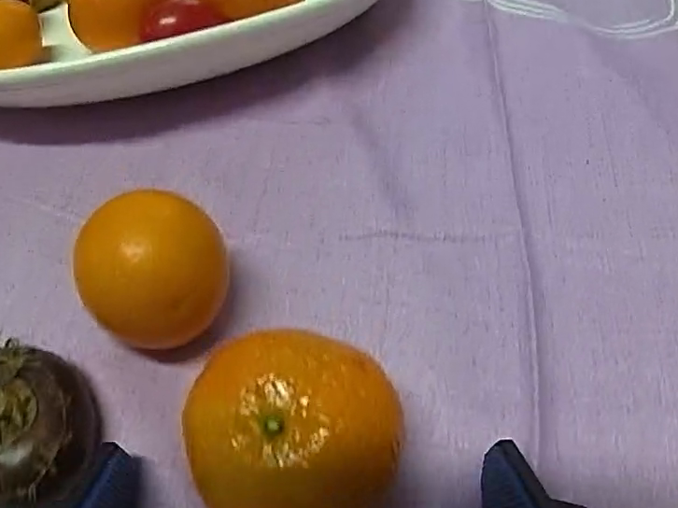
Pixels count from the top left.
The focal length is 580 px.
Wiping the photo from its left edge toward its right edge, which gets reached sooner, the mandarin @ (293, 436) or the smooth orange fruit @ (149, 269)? The smooth orange fruit.
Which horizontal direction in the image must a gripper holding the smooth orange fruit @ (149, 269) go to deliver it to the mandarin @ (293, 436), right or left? Right.
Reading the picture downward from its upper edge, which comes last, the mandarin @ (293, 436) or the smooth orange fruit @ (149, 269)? The mandarin.
